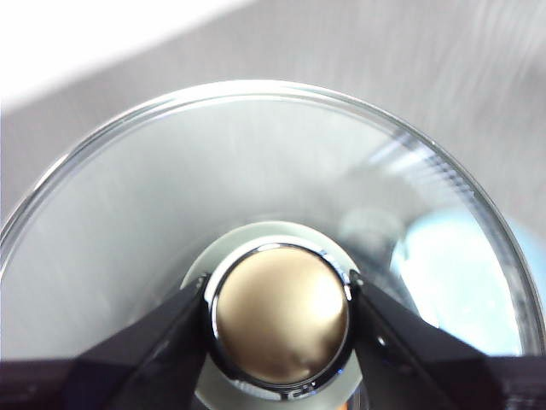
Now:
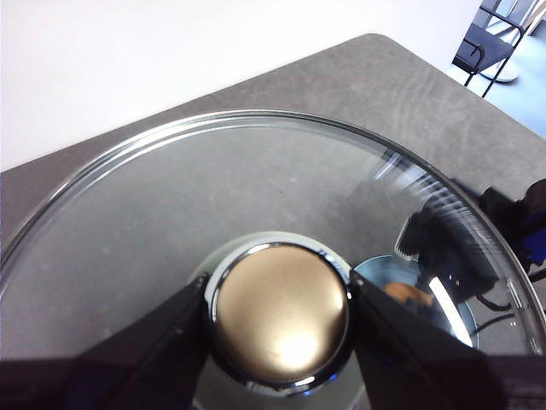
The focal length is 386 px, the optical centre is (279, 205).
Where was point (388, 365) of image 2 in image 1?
on the gripper
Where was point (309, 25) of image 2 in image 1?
out of view
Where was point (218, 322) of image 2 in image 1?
moved
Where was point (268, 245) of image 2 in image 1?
moved
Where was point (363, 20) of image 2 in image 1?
out of view
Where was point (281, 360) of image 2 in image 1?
moved
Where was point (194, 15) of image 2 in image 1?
out of view
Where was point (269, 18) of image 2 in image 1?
out of view
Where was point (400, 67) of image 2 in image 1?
out of view
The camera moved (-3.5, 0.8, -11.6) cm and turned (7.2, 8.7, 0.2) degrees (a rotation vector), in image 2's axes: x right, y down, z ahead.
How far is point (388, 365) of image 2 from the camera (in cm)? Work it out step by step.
Match in image 1: it moves with the camera, so can't triangulate
Estimated depth ≈ 9.0 cm
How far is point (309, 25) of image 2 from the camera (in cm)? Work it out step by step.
Match in image 1: out of view, so can't triangulate
Estimated depth ≈ 91.1 cm
